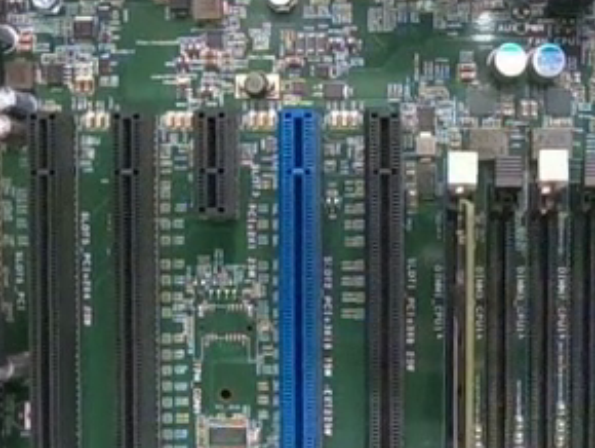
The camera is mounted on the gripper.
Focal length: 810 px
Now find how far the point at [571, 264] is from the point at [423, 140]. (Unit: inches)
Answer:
approx 1.9 inches
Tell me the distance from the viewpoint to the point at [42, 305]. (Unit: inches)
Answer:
8.1 inches or so.
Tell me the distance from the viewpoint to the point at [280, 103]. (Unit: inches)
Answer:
Around 8.1 inches.
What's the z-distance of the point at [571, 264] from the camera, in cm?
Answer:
The depth is 19.4 centimetres.
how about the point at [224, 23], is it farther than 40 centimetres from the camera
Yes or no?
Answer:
No.
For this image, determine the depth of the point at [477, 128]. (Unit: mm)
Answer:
I'd say 196 millimetres.
